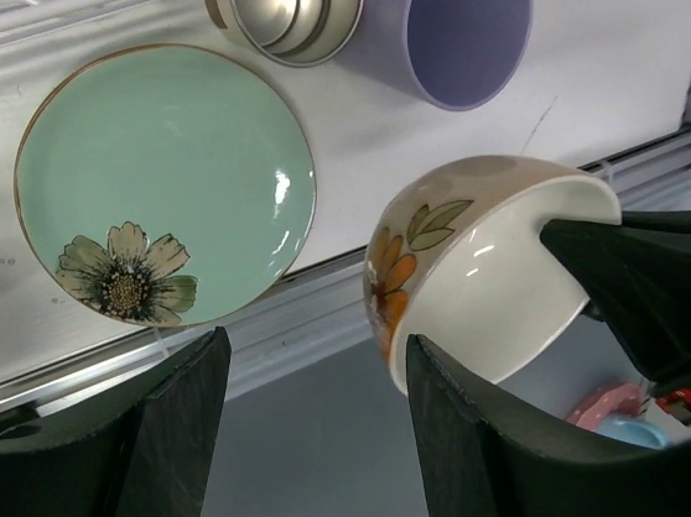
the plate at (164, 182)_width (cm) ... 20
the metal cup at (285, 15) distance from lens (cm) ... 33
the plate at (164, 182) camera range (cm) ... 34
